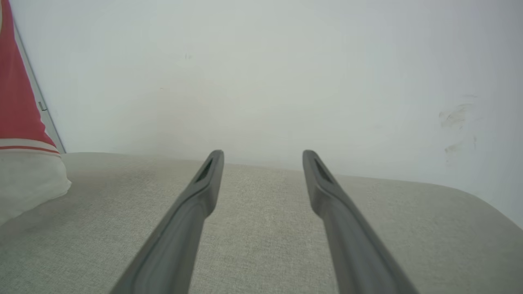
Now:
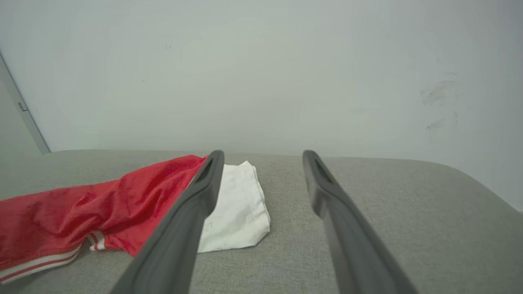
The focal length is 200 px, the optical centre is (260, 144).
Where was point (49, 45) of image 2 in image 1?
[74, 50]
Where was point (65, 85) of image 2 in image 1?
[86, 89]
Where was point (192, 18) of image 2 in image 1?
[213, 32]
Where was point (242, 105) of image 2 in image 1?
[256, 117]
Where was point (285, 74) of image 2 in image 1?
[301, 90]
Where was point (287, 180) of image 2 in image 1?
[300, 198]
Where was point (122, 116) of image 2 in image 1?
[138, 122]
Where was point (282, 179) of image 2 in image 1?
[296, 197]
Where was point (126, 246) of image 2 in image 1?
hidden
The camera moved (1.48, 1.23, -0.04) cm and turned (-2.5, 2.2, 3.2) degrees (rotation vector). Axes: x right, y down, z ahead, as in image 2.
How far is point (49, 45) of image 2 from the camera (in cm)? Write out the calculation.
In image 1: (74, 50)
Lens distortion: too large to triangulate
Estimated depth ~ 60.2 cm
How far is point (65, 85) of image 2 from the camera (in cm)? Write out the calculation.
In image 1: (86, 89)
Lens distortion: too large to triangulate
Estimated depth ~ 65.2 cm
